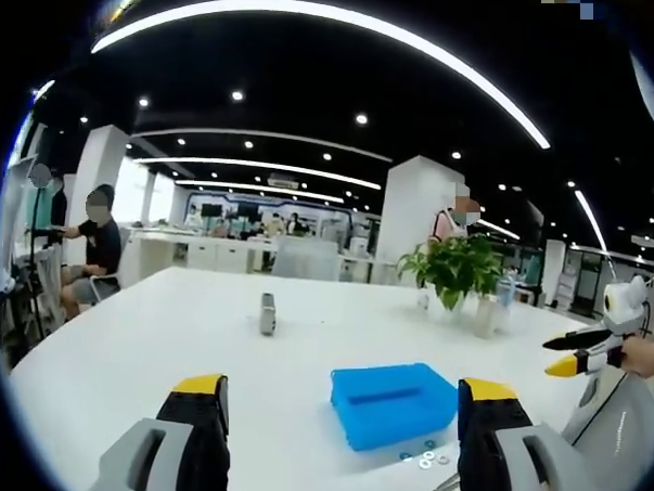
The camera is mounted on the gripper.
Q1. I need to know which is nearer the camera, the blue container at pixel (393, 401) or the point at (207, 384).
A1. point at (207, 384)

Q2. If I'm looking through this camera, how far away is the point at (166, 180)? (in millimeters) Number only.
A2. 4637

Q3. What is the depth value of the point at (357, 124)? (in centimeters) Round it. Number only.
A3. 289

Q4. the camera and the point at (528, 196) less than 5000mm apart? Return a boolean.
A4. True

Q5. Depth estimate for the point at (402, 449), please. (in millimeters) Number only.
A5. 181

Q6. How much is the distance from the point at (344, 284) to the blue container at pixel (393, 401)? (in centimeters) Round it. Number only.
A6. 88

